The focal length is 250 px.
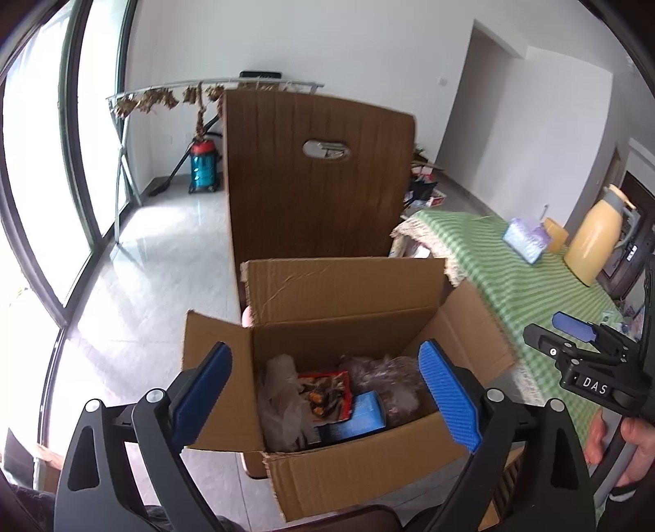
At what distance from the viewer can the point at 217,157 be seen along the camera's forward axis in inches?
74.97

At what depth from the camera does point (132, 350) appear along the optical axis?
843 mm

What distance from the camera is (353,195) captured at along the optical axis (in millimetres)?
500

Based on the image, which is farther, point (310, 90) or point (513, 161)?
point (513, 161)

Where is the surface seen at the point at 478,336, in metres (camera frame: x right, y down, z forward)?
(0.214, 0.086, 0.295)

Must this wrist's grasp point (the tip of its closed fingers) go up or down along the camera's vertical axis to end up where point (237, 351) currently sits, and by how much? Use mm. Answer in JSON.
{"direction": "down", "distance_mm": 51}

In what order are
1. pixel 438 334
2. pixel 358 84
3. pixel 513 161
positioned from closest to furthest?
1. pixel 438 334
2. pixel 358 84
3. pixel 513 161

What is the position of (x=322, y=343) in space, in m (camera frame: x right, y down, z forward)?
(-0.002, 0.103, 0.369)

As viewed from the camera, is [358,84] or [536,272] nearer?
[536,272]

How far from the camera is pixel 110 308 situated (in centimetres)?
95.2

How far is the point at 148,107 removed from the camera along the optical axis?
2.864 feet

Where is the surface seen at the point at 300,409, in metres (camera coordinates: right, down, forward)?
(-0.034, 0.194, 0.325)

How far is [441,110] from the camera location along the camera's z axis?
81.72 inches

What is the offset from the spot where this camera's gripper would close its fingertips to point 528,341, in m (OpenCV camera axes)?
(0.168, 0.020, 0.021)

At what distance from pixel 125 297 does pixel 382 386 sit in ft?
4.329

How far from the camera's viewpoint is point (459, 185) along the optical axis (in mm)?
3365

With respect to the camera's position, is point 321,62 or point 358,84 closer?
point 321,62

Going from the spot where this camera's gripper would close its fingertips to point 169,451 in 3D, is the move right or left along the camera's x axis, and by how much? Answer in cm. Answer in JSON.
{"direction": "left", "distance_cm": 3.9}

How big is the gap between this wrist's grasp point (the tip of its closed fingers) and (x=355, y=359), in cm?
33.7

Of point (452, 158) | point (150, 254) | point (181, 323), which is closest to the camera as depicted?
point (181, 323)

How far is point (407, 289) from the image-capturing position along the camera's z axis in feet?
1.166

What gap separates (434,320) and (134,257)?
5.319 ft

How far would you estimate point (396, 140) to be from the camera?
0.462 m

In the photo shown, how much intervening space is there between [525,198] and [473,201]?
2.906ft

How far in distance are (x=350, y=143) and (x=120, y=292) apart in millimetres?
1356

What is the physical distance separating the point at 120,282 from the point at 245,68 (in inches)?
70.97

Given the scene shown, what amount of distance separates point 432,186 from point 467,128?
2.584m
